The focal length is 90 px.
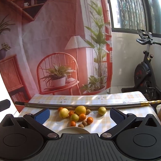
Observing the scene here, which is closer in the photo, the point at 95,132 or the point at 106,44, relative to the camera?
the point at 95,132

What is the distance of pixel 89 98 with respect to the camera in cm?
66.5

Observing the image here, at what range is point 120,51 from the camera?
1373 mm

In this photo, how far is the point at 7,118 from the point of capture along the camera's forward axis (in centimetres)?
6.4

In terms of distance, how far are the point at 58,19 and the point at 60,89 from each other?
0.680 m

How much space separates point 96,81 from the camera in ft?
3.653

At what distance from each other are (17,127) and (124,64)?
1.652 m

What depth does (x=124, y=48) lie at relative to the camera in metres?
1.340

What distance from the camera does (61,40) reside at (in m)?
0.752

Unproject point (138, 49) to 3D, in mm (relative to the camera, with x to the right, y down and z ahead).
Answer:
(986, -548, 1287)

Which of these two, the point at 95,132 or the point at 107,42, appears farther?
the point at 107,42

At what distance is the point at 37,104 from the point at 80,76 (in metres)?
0.546

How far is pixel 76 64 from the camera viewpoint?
90.8 centimetres

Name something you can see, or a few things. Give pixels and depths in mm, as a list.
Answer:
- checked tablecloth (105, 122): 443 mm

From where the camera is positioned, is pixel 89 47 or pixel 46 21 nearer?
pixel 46 21

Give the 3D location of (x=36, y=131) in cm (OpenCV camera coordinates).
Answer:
(-3.6, 4.0, 6.0)

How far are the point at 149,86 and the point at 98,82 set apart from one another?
2.034ft

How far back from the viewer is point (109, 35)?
3.172 ft
